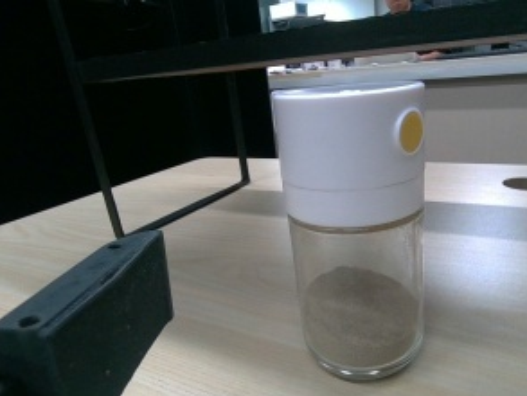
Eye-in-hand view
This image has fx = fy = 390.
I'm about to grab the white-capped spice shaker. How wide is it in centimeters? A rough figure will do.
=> ~7 cm.
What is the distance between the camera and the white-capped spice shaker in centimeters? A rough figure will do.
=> ~19 cm.
